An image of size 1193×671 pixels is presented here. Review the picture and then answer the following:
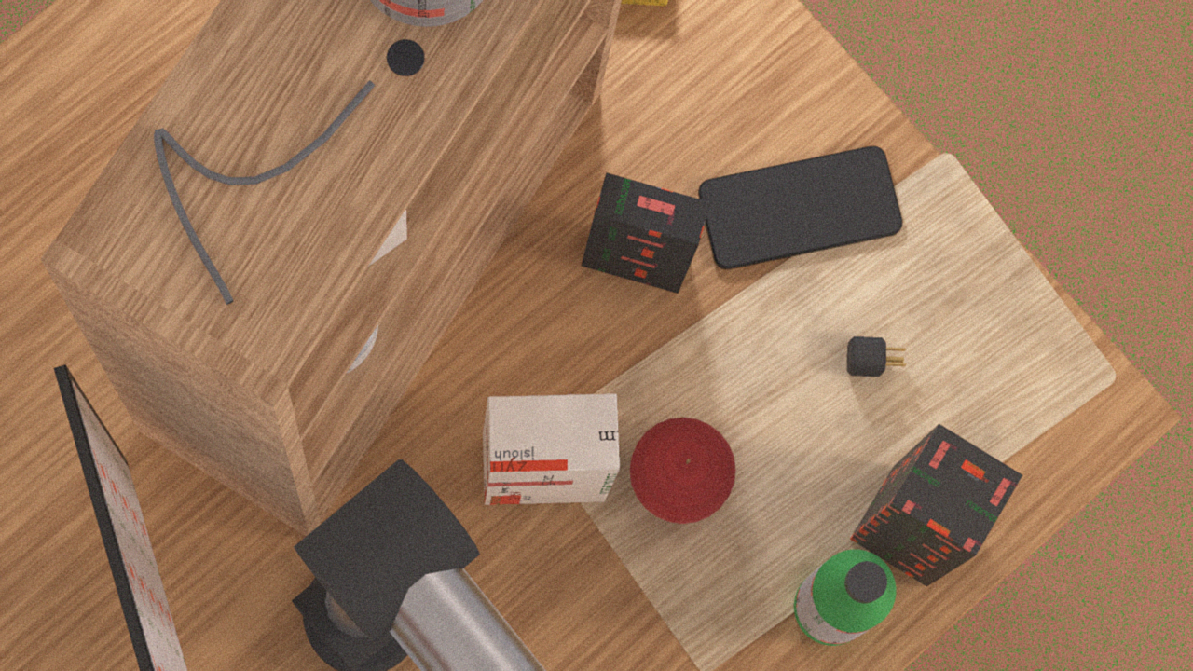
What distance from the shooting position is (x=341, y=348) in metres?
1.808

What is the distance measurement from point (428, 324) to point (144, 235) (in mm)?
605

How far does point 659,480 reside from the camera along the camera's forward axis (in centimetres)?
213.5

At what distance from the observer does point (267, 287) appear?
1617 millimetres

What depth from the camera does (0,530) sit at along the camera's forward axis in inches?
85.26

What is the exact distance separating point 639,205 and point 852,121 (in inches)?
11.10

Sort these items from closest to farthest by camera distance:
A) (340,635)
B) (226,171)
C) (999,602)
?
1. (226,171)
2. (340,635)
3. (999,602)

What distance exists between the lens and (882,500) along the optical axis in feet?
6.940

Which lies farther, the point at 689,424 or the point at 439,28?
the point at 689,424

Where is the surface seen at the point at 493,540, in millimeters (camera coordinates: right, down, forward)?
(-83, 164, 2190)

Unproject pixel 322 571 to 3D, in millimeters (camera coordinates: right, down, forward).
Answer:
(-151, 130, 1506)

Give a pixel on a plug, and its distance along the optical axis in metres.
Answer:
(870,356), 2.211 metres

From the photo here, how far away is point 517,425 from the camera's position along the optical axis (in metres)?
2.038

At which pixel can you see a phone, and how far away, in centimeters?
(801, 207), 225.3 centimeters

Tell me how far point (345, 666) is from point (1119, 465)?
2.136 ft

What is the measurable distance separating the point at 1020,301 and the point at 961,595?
0.819 feet

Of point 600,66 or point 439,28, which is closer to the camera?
point 439,28

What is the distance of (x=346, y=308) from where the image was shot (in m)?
1.814

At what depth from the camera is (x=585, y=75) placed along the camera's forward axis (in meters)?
2.199
